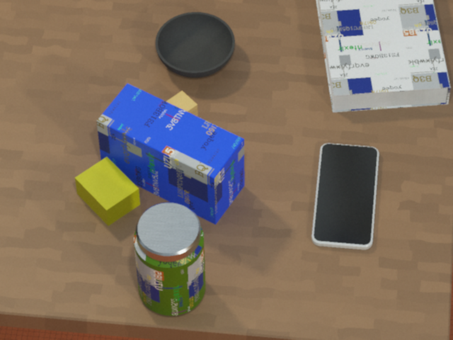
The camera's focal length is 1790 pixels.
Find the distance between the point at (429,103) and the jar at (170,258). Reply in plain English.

The point at (429,103) and the jar at (170,258) sit about 43cm from each other.

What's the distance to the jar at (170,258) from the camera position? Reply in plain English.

The jar at (170,258) sits 187cm from the camera.

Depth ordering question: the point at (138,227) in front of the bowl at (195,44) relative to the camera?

Yes.

